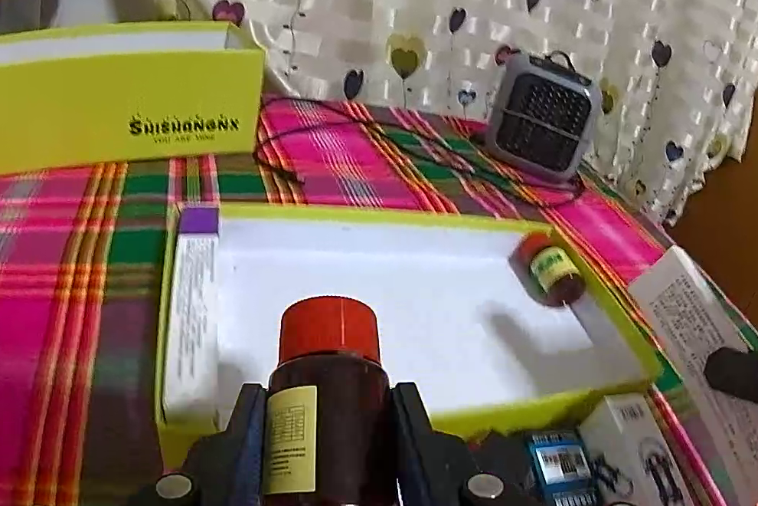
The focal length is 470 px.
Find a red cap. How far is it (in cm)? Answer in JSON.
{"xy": [327, 321], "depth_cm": 12.0}
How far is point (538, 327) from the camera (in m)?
0.292
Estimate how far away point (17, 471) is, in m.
0.159
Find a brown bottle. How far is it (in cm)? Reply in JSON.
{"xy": [331, 435], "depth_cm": 10.1}
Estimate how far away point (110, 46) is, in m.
0.414
